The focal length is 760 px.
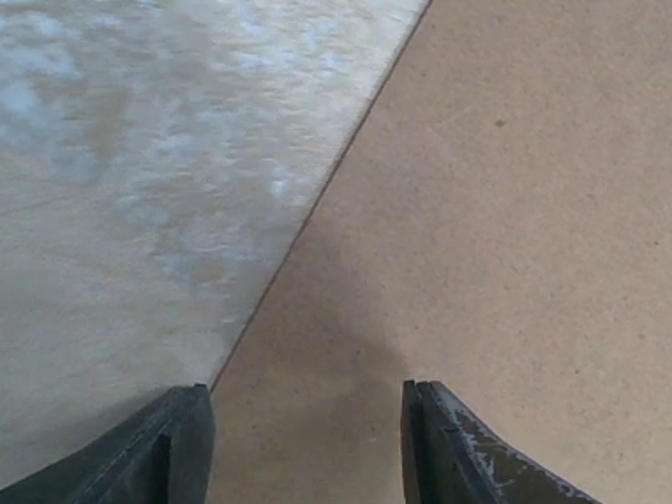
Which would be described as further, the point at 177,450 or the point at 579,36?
the point at 579,36

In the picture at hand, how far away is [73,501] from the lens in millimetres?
86

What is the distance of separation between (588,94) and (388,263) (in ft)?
0.193

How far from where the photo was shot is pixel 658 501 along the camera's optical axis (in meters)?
0.181

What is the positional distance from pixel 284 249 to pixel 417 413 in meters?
0.039

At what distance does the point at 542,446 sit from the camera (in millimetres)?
173

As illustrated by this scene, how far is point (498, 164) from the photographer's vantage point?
0.160 metres

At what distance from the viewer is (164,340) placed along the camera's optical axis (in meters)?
0.138

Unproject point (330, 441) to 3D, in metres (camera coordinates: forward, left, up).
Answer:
(0.154, 0.001, -0.039)

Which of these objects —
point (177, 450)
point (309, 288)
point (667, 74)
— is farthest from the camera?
point (667, 74)

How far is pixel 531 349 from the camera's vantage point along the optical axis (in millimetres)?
168

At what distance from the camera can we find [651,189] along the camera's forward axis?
0.174 meters

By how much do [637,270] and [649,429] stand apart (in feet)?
0.128

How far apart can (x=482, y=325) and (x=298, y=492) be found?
5.2 centimetres

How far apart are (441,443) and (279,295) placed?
0.153ft

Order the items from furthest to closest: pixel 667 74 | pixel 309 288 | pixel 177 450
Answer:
1. pixel 667 74
2. pixel 309 288
3. pixel 177 450

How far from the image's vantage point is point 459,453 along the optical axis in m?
0.104

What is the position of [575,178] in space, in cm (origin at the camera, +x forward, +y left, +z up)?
(16.7, -5.3, 1.6)

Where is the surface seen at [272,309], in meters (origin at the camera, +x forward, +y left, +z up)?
(0.145, 0.012, -0.011)

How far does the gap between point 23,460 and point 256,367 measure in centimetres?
4.4

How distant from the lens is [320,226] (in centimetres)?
14.7
